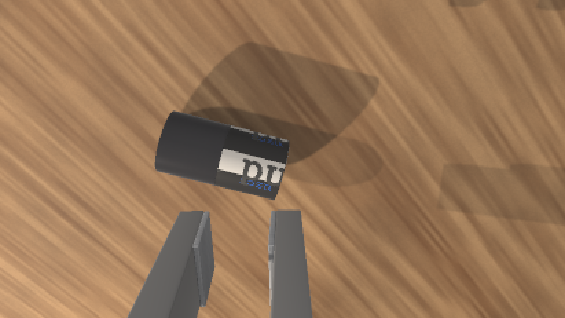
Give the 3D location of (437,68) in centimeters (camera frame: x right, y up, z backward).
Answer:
(6.4, 3.7, -16.6)

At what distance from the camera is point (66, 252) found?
0.219 m

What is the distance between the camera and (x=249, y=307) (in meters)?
0.232

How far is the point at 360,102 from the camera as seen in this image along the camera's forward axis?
17.4 cm

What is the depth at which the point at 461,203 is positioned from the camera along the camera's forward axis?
195 millimetres

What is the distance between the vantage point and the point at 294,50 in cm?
16.6

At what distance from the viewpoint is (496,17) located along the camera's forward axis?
156 mm

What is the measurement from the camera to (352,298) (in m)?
0.225

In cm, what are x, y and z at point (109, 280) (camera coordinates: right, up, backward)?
(-9.1, -6.4, -22.7)

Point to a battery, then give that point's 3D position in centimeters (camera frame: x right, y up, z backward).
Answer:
(222, 154), at (-2.3, 0.2, -16.2)

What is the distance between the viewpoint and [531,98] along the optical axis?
0.170 metres
